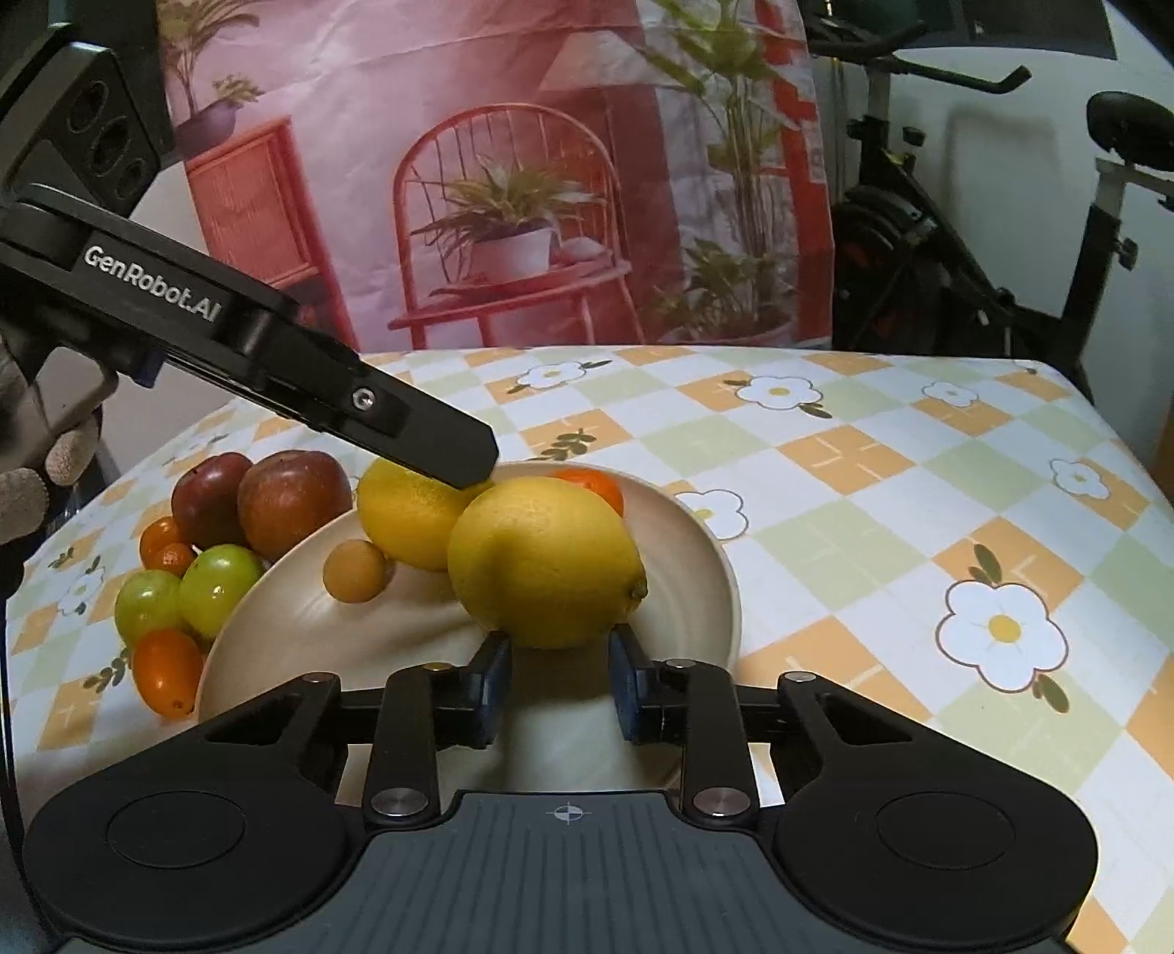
To pick up the lemon at (x=544, y=564), how wide is it across? Approximately 0.051 metres.
Estimate the distance from the camera to the cream plate. Approximately 0.156 metres.
